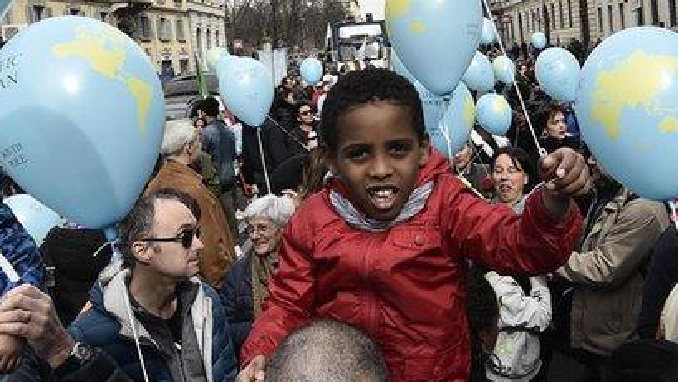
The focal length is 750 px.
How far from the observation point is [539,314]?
11.1ft

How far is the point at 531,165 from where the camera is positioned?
16.8 feet

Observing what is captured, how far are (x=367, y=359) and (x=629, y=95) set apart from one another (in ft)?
3.68

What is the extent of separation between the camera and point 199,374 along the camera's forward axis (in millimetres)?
2506

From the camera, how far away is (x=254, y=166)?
820 centimetres

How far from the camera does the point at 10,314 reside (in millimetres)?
1639

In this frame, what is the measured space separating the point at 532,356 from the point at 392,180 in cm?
175

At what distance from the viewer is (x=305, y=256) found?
2.22 meters

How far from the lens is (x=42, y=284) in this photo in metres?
3.03

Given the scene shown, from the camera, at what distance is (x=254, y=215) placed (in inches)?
147

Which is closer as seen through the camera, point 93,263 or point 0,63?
point 0,63

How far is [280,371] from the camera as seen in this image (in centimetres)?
161

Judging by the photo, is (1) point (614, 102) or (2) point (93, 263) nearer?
(1) point (614, 102)

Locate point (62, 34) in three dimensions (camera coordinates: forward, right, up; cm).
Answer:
(244, -92, 52)

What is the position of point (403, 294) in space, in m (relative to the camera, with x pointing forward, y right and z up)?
(2.06, 0.17, -0.27)

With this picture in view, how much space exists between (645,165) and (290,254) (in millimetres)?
1059

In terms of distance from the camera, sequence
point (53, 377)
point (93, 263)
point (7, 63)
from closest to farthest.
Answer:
point (53, 377) → point (7, 63) → point (93, 263)

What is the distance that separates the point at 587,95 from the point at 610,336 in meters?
1.66

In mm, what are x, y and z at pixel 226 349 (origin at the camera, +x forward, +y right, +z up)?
(2633, -385, -529)

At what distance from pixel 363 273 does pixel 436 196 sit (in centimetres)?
30

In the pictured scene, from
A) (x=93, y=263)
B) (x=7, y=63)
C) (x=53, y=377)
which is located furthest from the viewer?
(x=93, y=263)

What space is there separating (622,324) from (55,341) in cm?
263

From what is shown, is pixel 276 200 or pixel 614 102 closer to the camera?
pixel 614 102
